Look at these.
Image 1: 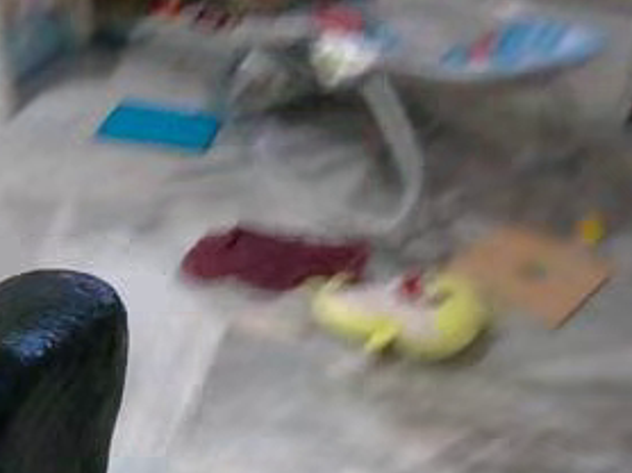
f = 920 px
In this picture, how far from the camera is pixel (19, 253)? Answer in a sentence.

The camera is 1.39 metres from pixel (19, 253).

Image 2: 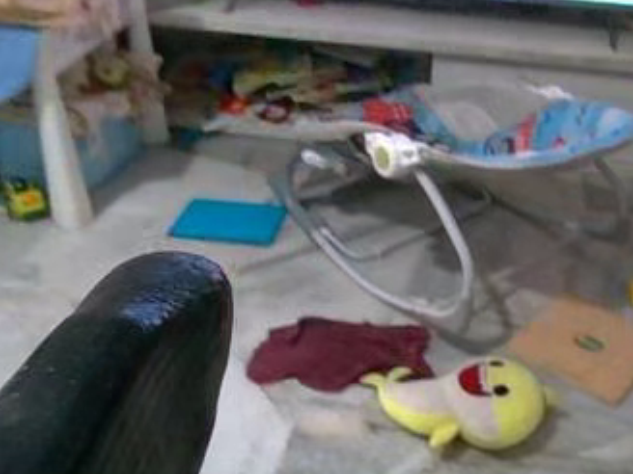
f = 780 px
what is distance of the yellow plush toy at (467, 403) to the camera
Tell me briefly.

Roughly 1.04 metres from the viewpoint.

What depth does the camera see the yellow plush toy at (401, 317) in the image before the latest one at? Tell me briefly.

About 1.24 metres.

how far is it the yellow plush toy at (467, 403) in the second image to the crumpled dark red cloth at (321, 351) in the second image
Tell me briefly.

About 0.28 metres.

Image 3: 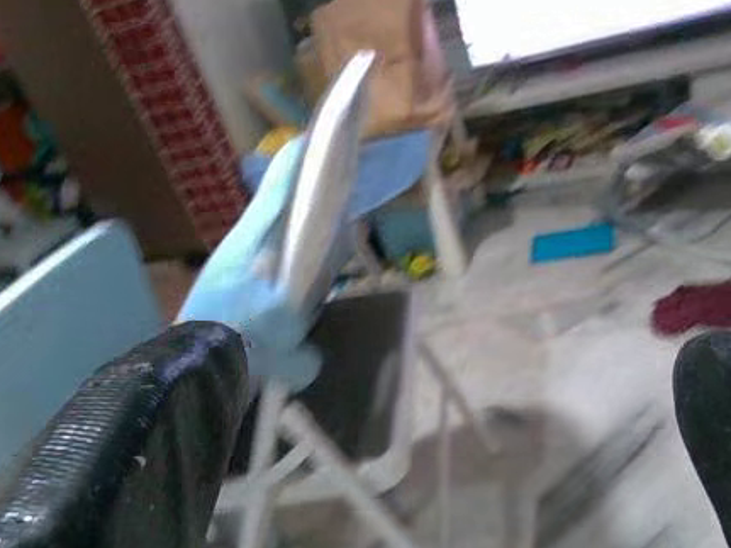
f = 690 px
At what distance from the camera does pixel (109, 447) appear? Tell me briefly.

Depth: 0.07 metres.

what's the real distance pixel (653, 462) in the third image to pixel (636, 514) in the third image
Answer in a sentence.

They're about 0.11 metres apart.

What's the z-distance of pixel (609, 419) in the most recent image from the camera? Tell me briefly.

1.15 metres from the camera.

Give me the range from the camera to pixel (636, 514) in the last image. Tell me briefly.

About 0.97 metres from the camera.

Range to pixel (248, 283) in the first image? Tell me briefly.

Somewhere near 1.37 metres.

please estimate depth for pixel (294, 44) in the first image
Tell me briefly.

Looks like 1.55 metres.

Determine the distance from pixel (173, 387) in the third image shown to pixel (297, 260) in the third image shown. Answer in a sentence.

It's about 0.53 metres.

